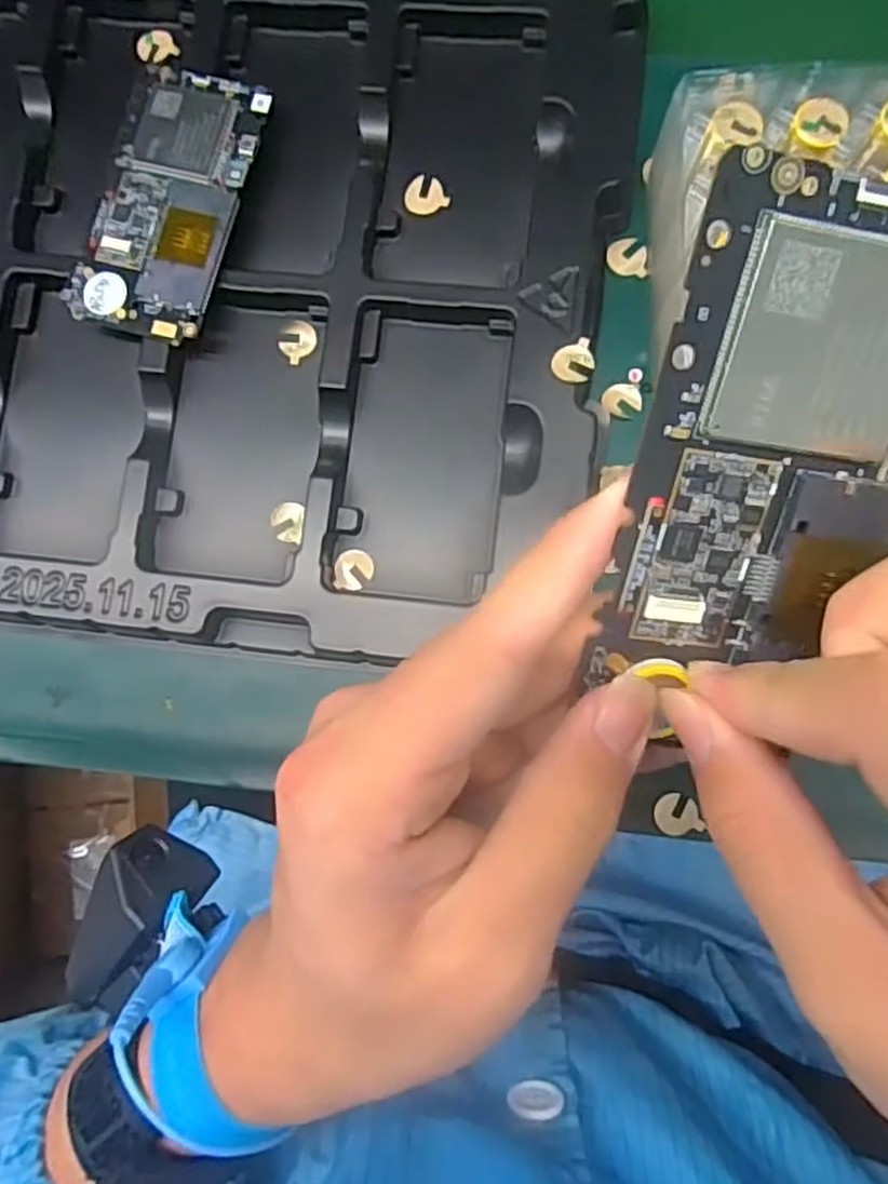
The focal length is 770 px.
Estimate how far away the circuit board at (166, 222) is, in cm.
35.7
